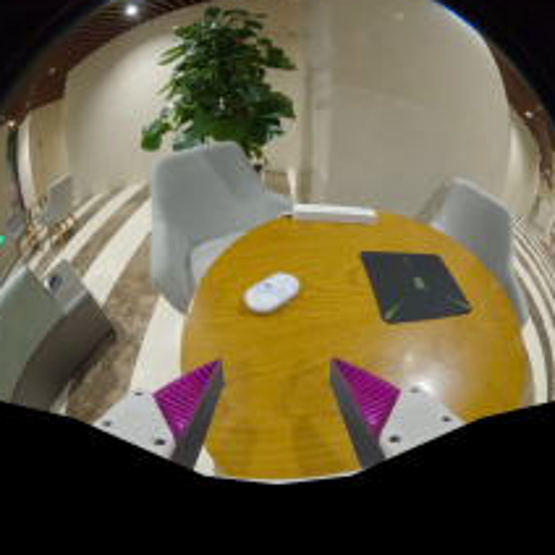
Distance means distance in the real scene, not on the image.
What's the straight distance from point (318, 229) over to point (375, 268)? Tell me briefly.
Roughly 7.4 in.
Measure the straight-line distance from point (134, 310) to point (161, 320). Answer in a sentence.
That's roughly 10.2 in.
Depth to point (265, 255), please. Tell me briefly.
Maybe 19.6 in.
